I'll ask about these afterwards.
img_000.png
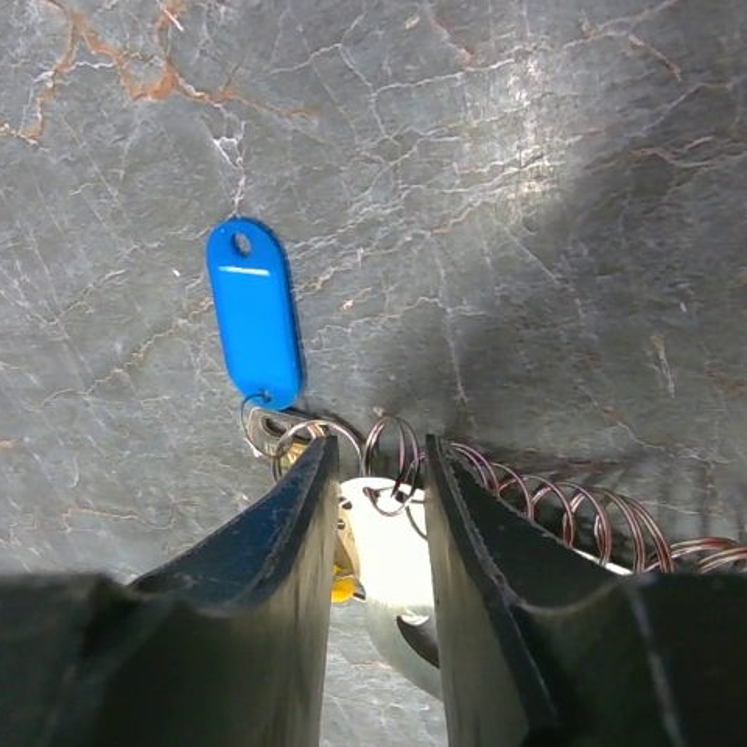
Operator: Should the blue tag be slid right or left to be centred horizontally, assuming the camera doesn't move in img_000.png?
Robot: right
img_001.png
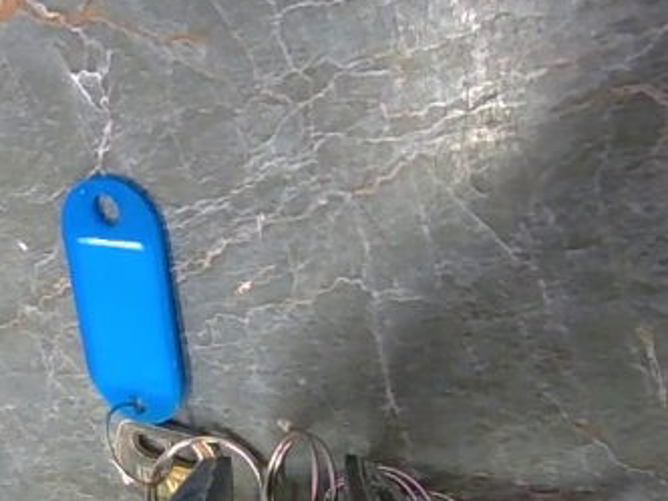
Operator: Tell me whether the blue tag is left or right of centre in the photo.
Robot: left
